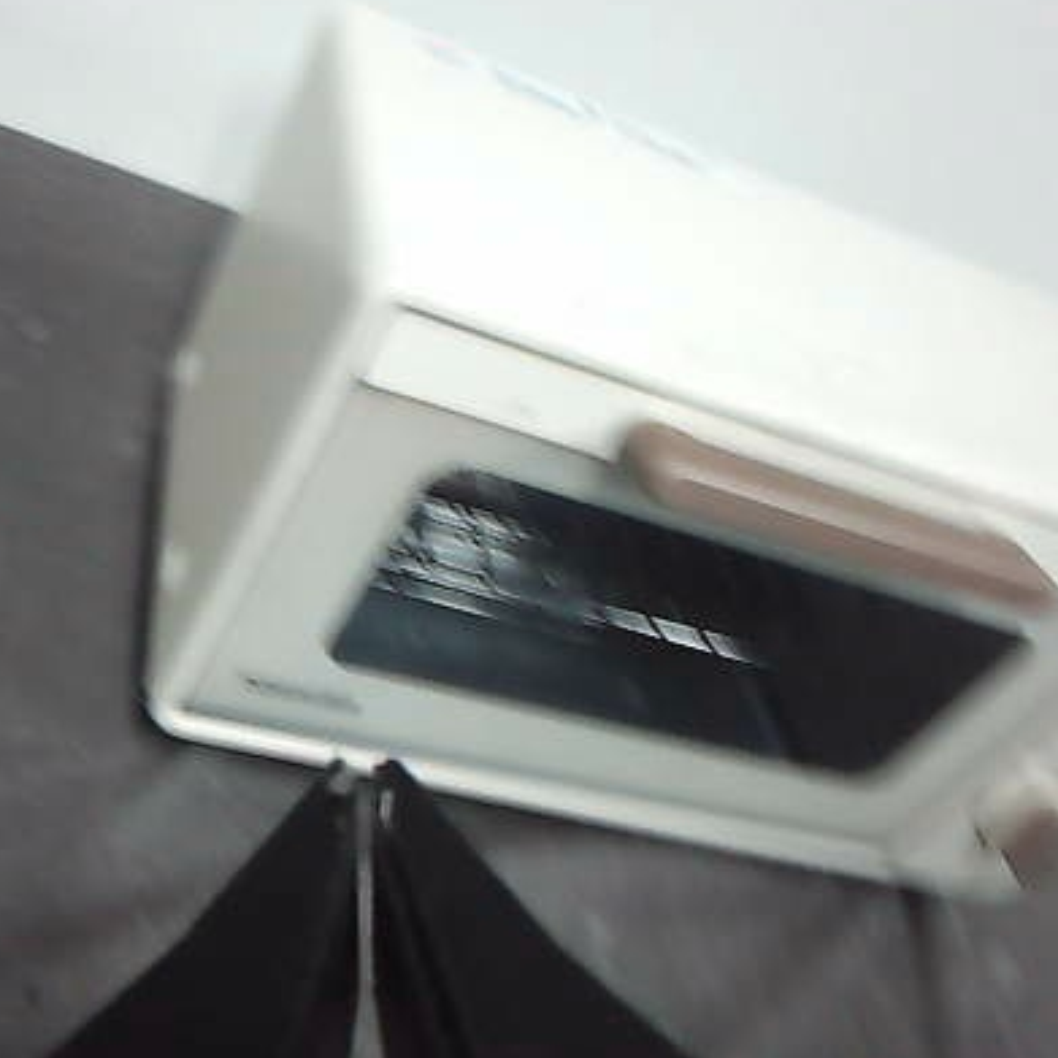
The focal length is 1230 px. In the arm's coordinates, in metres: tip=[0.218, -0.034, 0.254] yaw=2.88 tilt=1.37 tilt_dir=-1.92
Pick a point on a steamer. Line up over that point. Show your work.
Steamer: pixel (675, 450)
Where the gripper would land: below the picture
Error right in the picture ≈ 0.100 m
Error up in the picture ≈ 0.185 m
Picture right, in the arm's axes = (cos(yaw), sin(yaw)) = (cos(2.88), sin(2.88)) = (-0.966, 0.259)
Picture up, in the arm's axes = (-sin(yaw), cos(yaw)) = (-0.259, -0.966)
Move = error right × picture right + error up × picture up = 0.100 × (-0.966, 0.259) + 0.185 × (-0.259, -0.966) = (-0.145, -0.153) m
New position = tip + move = (0.218, -0.034) + (-0.145, -0.153) = (0.073, -0.187) m
Distance to move = √((-0.145)² + (-0.153)²) = 0.211 m
Already lined up (within 0.02 m)? 0.211 ≥ 0.02, so no
